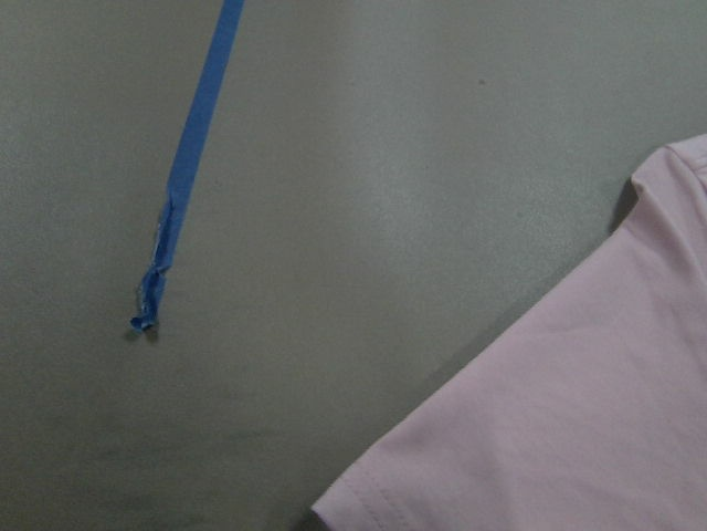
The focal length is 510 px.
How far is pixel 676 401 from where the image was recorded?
184 millimetres

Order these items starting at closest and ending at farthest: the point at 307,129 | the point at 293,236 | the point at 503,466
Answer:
the point at 503,466
the point at 293,236
the point at 307,129

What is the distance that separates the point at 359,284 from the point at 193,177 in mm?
79

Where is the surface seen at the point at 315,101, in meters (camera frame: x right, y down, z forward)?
(-0.017, -0.073, 0.226)

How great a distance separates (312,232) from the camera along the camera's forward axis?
0.652ft

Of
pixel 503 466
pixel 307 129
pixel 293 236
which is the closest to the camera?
pixel 503 466

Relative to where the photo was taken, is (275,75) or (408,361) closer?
(408,361)

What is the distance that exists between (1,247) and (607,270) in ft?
0.75

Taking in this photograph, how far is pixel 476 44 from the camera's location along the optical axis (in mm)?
250

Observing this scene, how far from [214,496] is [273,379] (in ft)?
0.13

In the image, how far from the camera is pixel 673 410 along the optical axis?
0.18 meters

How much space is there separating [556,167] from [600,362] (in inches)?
3.39

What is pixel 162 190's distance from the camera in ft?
0.66

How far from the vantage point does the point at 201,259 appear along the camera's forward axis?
190 mm

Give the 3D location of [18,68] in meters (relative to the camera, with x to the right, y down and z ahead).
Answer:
(-0.144, -0.086, 0.219)

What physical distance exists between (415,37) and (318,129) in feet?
0.25

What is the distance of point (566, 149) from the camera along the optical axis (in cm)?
22.8

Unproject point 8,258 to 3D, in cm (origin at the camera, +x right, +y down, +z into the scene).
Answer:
(-12.3, -0.4, 18.3)

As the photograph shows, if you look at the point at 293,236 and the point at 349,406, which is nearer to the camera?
the point at 349,406

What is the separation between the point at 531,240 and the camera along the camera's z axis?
0.679 ft

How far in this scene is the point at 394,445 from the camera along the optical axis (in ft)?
0.55

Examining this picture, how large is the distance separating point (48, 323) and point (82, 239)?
0.03m

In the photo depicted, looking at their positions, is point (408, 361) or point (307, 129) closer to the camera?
point (408, 361)
